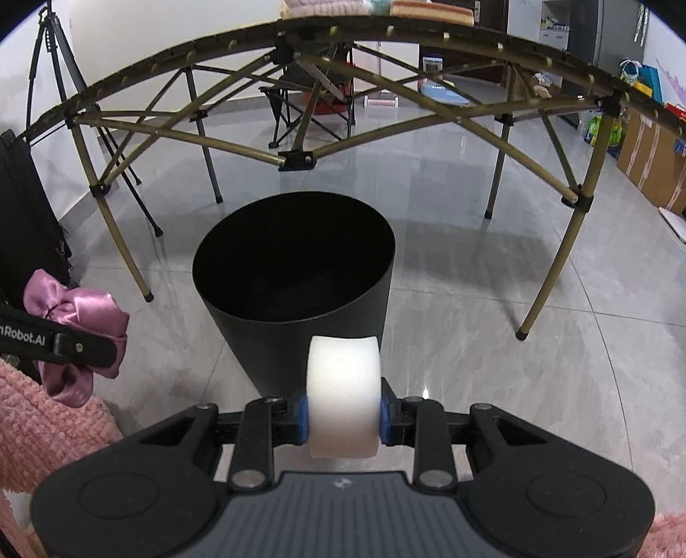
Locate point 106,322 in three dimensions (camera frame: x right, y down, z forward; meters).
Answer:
(-0.148, 0.007, 0.158)

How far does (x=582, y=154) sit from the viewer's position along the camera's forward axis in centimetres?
135.0

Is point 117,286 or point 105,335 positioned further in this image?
point 117,286

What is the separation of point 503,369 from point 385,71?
69.50 inches

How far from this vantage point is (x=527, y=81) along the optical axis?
0.43 metres

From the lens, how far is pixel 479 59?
2732 millimetres

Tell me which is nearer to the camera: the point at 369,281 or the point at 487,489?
the point at 487,489

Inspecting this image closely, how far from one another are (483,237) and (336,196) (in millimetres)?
532

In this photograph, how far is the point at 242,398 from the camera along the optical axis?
0.50 metres

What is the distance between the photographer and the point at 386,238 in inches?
13.29

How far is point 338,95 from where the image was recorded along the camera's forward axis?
0.54 metres

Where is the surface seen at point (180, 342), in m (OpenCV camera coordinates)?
(-0.323, 0.064, 0.571)

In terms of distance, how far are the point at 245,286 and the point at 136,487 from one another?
1.304 feet

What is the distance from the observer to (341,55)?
1.08 m

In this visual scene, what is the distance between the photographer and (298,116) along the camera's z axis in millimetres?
1416

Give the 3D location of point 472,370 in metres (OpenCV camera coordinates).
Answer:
(0.223, 0.104, 0.516)

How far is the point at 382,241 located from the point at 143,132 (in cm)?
37.5

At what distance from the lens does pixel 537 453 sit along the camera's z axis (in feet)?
0.19

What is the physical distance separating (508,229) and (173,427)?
90.3 cm

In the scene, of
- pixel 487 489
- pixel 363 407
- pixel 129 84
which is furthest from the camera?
pixel 129 84

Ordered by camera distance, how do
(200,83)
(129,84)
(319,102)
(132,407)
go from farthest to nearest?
(200,83)
(319,102)
(132,407)
(129,84)

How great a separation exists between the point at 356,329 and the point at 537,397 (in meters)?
0.40
